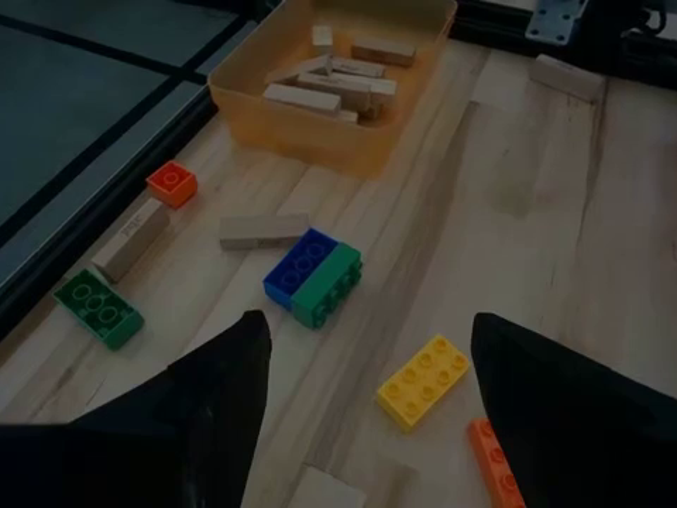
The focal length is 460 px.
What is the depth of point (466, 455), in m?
0.30
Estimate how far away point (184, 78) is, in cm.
193.0
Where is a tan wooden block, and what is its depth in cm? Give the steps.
Position in the image: (124, 247)
Endpoints: (102, 272), (162, 209)
Size in the image = √((162 - 102)² + (272 - 209)²) = 87 px
Real size ≈ 7.3 cm
Distance = focal length · real size / size in the image = 460 · 7.3 / 87 = 38.6 cm
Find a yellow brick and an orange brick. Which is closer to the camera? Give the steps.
Yellow brick: pixel (422, 381), depth ≈ 30.8 cm
Orange brick: pixel (171, 182), depth ≈ 41.1 cm
Depths: 30.8 < 41.1
Closer: yellow brick
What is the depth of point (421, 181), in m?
0.44
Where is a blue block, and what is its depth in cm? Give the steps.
Position in the image: (315, 246)
Endpoints: (274, 299), (320, 233)
Size in the image = √((320 - 274)² + (299 - 233)²) = 80 px
Real size ≈ 6.6 cm
Distance = focal length · real size / size in the image = 460 · 6.6 / 80 = 38.0 cm
